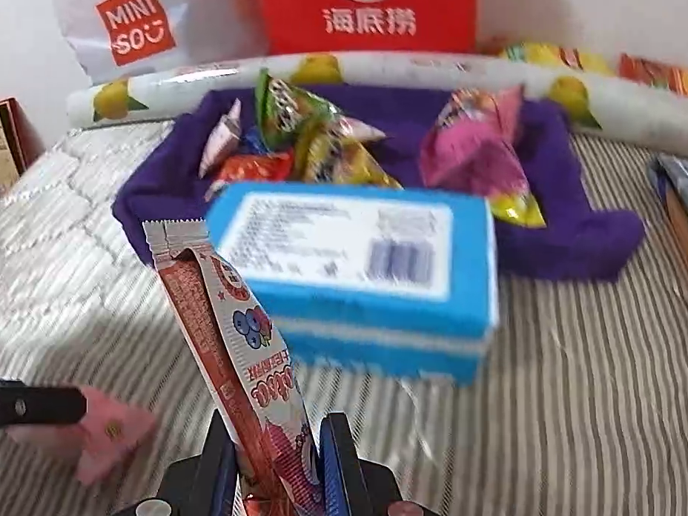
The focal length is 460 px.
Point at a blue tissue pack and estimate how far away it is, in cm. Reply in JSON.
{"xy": [383, 281], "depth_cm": 19.9}
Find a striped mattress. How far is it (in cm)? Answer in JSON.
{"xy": [602, 431], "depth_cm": 18.7}
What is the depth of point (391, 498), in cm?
8.3
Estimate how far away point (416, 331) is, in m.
0.197
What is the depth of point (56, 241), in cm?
37.0
